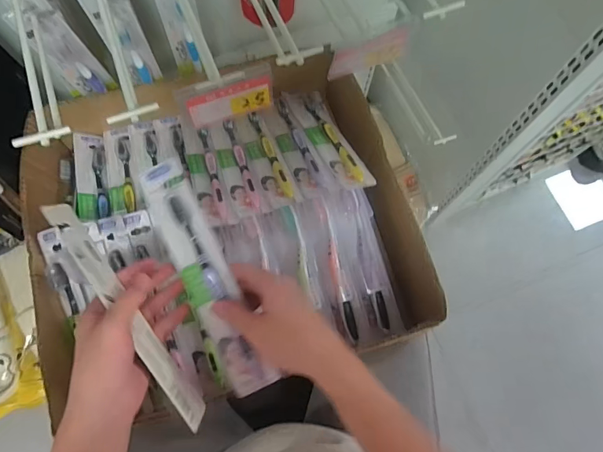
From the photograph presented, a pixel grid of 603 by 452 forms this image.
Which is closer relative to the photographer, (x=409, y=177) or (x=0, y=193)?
(x=0, y=193)

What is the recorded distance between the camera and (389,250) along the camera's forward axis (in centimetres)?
55.6

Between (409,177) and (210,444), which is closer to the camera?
(210,444)

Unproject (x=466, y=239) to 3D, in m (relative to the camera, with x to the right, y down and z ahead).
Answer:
(0.449, 0.036, 1.167)

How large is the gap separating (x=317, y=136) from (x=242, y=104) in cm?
21.0

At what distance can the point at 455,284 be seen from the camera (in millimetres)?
1174

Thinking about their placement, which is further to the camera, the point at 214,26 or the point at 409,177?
the point at 409,177

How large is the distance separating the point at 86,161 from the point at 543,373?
1.24 meters

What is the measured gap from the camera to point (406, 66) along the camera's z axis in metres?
0.88

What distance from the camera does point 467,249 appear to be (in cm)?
116.3

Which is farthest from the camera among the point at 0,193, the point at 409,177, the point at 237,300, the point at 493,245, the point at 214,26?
the point at 493,245

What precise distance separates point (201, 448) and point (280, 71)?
1.712 ft

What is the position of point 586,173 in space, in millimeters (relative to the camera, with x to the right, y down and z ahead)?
(828, -155, 1243)

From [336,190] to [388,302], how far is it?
6.16 inches

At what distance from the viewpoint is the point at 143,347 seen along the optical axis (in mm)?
371

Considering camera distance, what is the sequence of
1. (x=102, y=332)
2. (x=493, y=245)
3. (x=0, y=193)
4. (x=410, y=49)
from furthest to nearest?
(x=493, y=245) → (x=410, y=49) → (x=0, y=193) → (x=102, y=332)

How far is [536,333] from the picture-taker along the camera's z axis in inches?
47.20

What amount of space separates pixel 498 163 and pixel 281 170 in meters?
0.51

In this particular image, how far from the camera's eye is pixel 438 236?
1216mm

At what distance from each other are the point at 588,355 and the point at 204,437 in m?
1.14

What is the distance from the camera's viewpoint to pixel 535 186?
112.7 centimetres

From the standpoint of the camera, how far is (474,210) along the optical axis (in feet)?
3.81

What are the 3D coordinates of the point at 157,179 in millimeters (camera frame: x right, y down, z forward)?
(-139, -45, 410)
